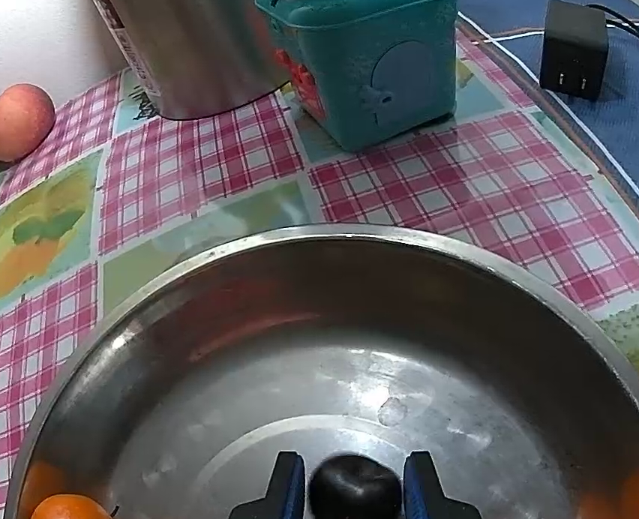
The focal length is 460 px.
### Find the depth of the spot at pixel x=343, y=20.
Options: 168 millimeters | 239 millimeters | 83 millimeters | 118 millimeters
168 millimeters

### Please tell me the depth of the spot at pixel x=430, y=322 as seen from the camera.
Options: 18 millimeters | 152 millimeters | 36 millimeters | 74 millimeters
152 millimeters

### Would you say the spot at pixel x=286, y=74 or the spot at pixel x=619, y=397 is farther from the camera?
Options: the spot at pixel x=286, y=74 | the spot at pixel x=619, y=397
the spot at pixel x=286, y=74

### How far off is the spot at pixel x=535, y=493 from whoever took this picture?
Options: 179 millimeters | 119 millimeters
119 millimeters

